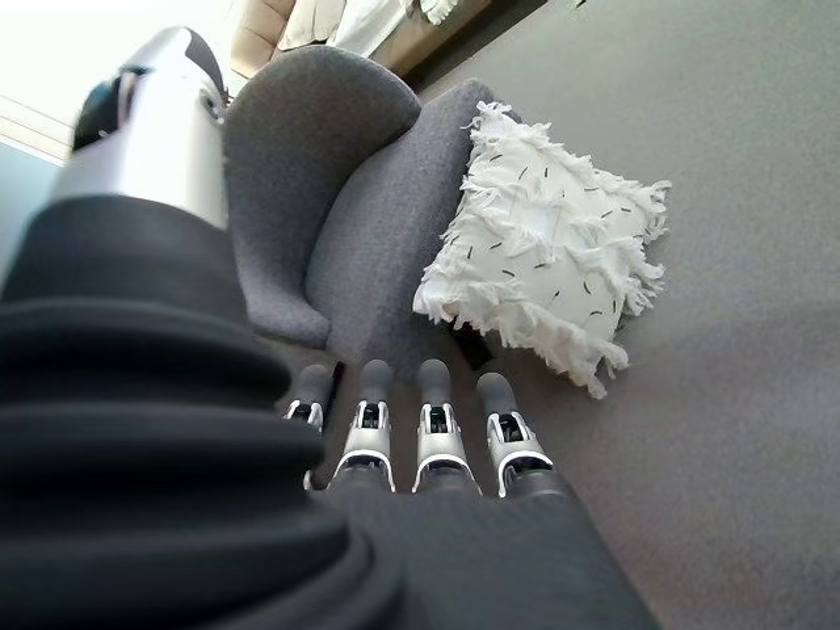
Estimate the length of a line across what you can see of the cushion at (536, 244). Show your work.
True span ≈ 39.1 cm
Endpoints: (459, 207), (650, 298)
Apparent span = √((650 - 459)² + (298 - 207)²) = 212 px
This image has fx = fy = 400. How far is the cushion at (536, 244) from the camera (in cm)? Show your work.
Distance from the camera = focal length · true span / apparent span = 400 · 39.1 / 212 = 73.8 cm
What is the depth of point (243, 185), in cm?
122.6
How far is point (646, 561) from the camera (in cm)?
63.1
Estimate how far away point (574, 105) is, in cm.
114.4
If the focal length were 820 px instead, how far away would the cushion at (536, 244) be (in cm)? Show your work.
Distance from the camera = focal length · true span / apparent span = 820 · 39.1 / 212 = 151.2 cm
